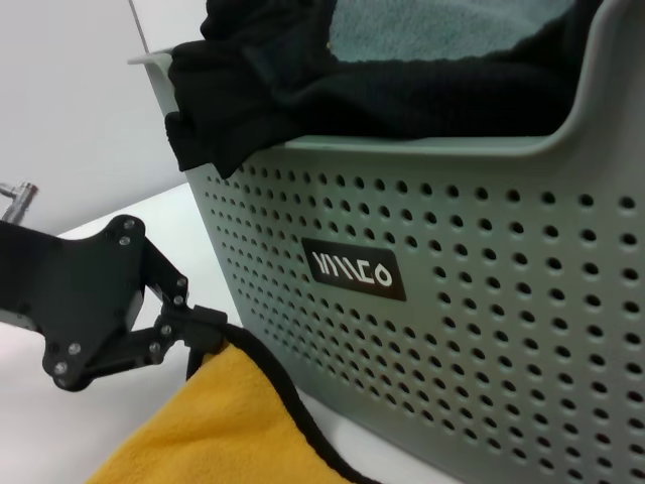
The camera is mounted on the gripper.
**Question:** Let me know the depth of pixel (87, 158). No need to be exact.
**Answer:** 0.79 m

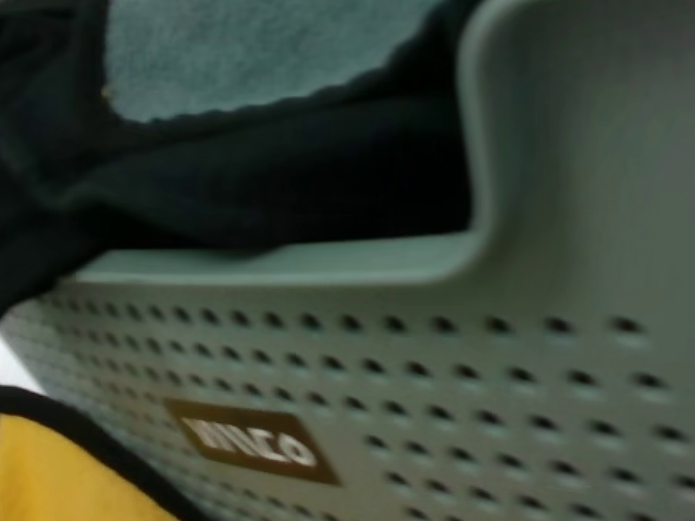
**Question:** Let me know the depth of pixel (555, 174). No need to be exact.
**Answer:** 0.12 m

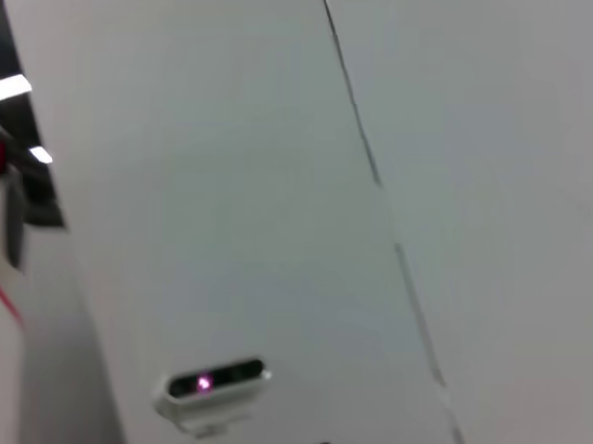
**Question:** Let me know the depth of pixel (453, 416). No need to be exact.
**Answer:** 0.76 m

